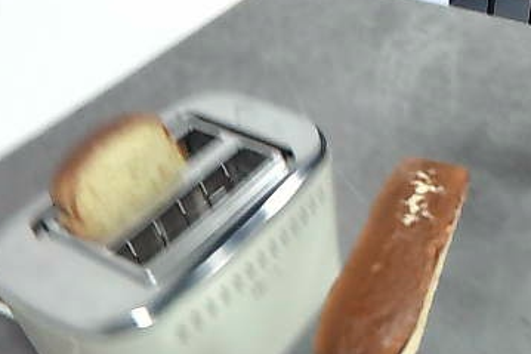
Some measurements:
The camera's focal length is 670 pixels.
### Moving sideways at a steady speed, the bread at (x=126, y=166) would exit the picture quickest by heading which way, left or right?
left

### Using clock directions with 12 straight ahead, is the toaster at (x=159, y=323) nearer 3 o'clock or 9 o'clock for someone in front of the camera facing it?
3 o'clock

### Bucketing x into two bins where bin 0 is the left half, which does the toaster at (x=159, y=323) fall in, column 0 or column 1?
column 0

### If the photo is rotated 90 degrees clockwise, which ends up farther right: the toaster at (x=159, y=323) or the bread at (x=126, y=166)?
the bread

